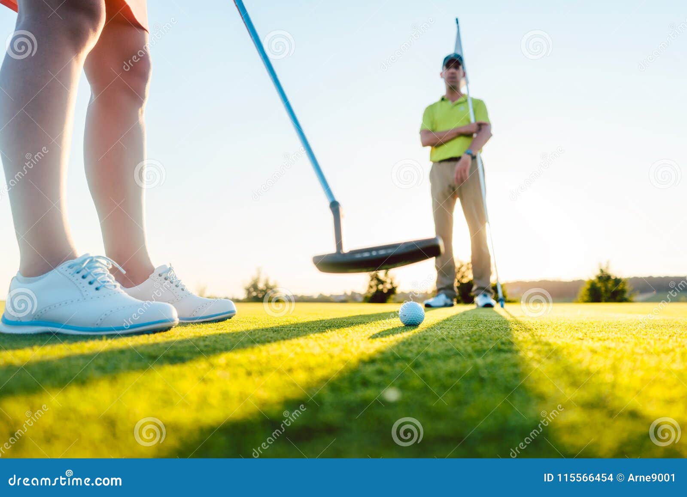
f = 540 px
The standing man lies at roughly 3.72 m from the camera.
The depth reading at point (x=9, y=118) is 1.35 m.
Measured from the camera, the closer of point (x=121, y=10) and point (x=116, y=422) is point (x=116, y=422).
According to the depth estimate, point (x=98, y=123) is 1.67 m from the camera.
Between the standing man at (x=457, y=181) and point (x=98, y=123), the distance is 2.56 m.
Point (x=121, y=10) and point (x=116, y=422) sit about 1.37 m from each other.
